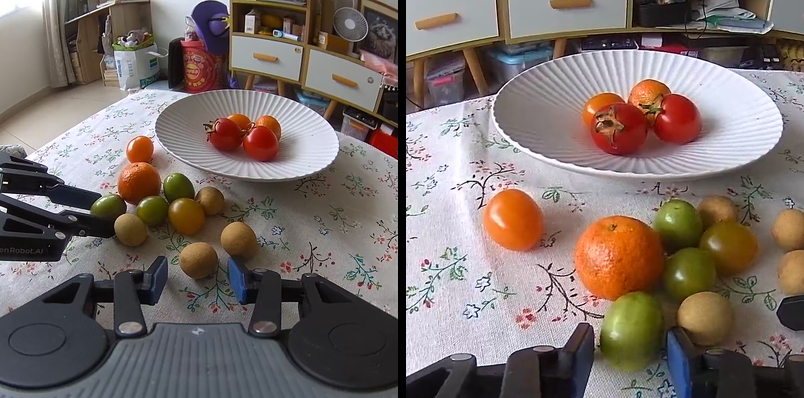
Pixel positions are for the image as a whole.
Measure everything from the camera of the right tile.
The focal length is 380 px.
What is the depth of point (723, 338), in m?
0.16
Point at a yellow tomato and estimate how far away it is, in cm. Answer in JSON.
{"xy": [728, 247], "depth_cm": 18.3}
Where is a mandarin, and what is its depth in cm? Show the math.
Location: (618, 256)
Opposite edges: (575, 269), (661, 242)
Apparent size = √((661 - 575)² + (269 - 242)²) = 90 px
True size ≈ 4.0 cm
Depth = focal length · true size / apparent size = 380 · 4.0 / 90 = 16.9 cm
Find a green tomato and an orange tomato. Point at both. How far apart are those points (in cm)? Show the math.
Green tomato: at (631, 330), depth ≈ 14.6 cm
Orange tomato: at (513, 219), depth ≈ 19.0 cm
Gap in the image plane ≈ 7.7 cm
Depth gap = 19.0 - 14.6 = 4.4 cm
Distance = √(gap in the image plane² + depth gap²) = √(7.7² + 4.4²) = 8.9 cm
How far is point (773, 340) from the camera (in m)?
0.17
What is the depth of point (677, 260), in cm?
17.4
